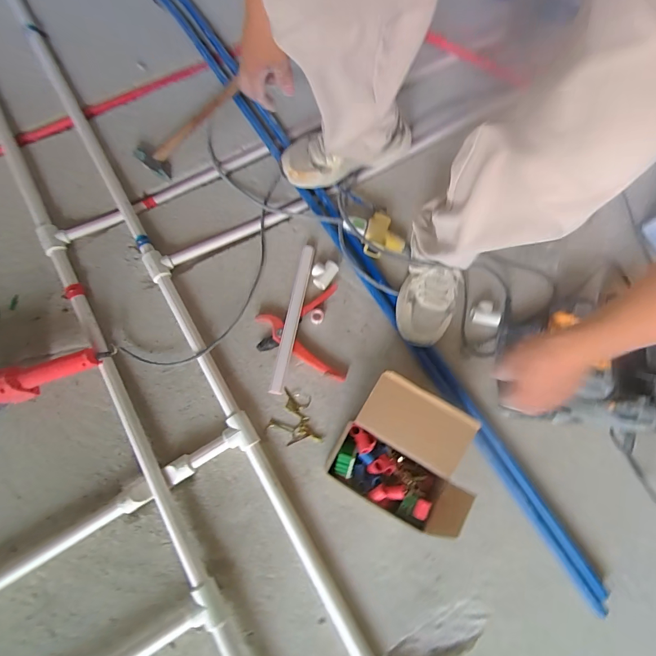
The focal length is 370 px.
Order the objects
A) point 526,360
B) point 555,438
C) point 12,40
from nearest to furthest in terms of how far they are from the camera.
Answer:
point 526,360 < point 555,438 < point 12,40

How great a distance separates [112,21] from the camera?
950 millimetres

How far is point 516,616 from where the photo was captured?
645 millimetres

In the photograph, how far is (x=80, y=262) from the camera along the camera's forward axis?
77.3 cm

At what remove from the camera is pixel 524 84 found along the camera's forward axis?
3.036 ft

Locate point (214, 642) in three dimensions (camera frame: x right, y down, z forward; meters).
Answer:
(-0.187, 0.517, 0.616)

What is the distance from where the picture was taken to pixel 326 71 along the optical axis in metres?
0.482

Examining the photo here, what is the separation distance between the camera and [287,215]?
2.674 feet

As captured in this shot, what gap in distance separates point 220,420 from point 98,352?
0.250 metres

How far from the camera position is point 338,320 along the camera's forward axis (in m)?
0.769

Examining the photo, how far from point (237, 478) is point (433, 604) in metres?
0.406

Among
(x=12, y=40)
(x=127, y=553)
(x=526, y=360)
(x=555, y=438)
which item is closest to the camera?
(x=526, y=360)

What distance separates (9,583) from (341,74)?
93.3cm

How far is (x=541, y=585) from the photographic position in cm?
65.5

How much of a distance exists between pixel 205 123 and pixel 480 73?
694 mm

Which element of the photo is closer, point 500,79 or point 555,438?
point 555,438

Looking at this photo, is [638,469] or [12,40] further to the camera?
[12,40]

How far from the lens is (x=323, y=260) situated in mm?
800

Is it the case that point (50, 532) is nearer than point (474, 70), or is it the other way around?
point (50, 532)

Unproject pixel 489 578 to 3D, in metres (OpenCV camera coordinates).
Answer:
(0.285, 0.442, 0.660)

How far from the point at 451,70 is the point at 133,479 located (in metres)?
1.172

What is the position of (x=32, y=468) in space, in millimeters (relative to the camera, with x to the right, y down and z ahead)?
(-529, 251, 669)

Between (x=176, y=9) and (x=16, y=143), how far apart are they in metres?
0.536
